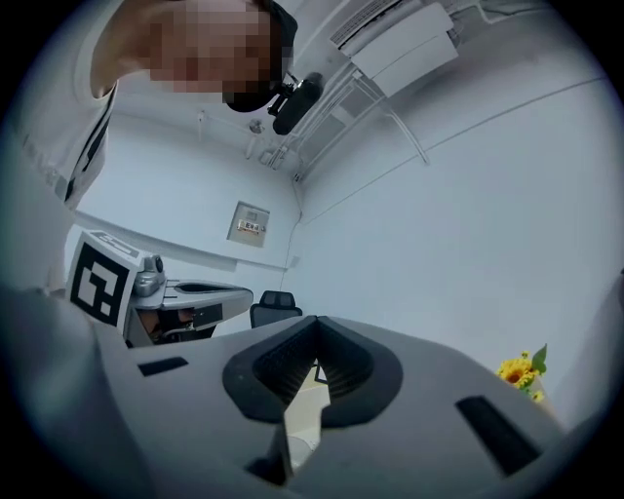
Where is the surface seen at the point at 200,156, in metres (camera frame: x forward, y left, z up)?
(1.594, 1.605, 1.261)

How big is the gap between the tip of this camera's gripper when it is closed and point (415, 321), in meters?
0.919

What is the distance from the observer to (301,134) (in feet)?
5.620

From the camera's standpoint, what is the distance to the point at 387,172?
3.582ft

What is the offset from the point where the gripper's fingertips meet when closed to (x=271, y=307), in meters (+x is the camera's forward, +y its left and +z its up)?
(1.323, 0.430, -0.591)

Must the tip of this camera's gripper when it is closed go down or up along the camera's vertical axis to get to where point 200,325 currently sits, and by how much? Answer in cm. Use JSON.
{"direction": "down", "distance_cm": 2.3}

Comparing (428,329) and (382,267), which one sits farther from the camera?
(382,267)

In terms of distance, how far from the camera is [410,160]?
3.015ft

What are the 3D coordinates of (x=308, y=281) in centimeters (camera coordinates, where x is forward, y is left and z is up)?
(169.1, 6.1, -41.9)

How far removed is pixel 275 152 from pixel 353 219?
1606 mm

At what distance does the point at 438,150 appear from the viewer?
2.420 ft

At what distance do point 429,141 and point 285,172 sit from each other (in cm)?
211.4

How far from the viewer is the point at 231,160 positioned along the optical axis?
1855 mm

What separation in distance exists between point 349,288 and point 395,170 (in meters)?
1.048

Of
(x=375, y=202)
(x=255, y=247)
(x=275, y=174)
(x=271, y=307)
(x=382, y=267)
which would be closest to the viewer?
(x=382, y=267)

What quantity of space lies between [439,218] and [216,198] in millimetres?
2267

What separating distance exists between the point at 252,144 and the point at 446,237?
239.4 centimetres

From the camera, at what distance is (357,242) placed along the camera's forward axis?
1226 mm

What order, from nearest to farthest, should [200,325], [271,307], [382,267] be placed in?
1. [200,325]
2. [382,267]
3. [271,307]

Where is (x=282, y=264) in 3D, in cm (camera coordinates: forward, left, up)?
(200.3, 43.6, -26.6)

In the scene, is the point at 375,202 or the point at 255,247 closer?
the point at 375,202

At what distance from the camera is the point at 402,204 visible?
37.08 inches

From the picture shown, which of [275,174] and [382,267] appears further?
[275,174]

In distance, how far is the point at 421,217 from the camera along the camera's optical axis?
80.7cm

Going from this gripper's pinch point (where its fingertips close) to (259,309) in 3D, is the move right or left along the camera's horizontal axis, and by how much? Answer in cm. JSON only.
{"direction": "left", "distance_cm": 53.5}

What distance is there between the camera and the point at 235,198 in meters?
1.812

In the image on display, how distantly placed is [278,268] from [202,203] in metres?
1.315
